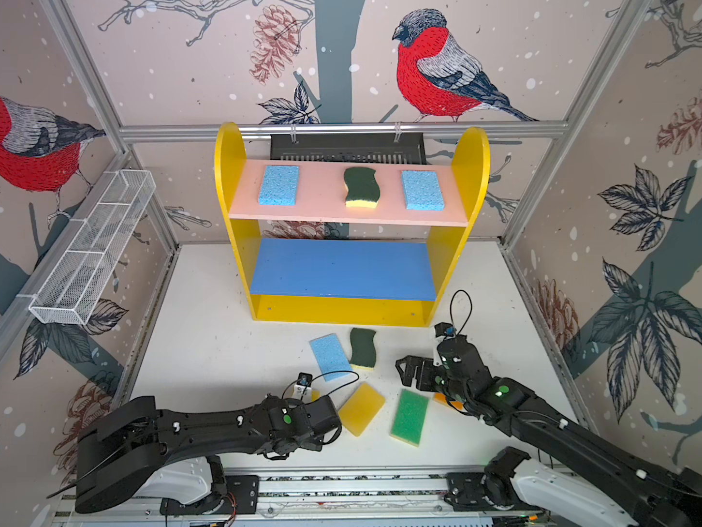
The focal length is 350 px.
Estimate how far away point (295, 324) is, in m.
1.017
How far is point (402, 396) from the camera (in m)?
0.871
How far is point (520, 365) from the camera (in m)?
0.940
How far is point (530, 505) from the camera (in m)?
0.615
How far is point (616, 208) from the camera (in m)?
0.790
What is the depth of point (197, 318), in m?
1.046
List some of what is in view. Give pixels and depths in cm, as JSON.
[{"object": "yellow shelf unit", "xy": [362, 280], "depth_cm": 95.0}, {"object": "aluminium base rail", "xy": [269, 492], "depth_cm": 76.2}]
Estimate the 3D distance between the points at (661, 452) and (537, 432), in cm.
40.0
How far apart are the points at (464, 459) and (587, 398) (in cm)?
39.1
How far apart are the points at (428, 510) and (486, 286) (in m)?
0.662
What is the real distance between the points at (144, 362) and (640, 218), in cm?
121.8
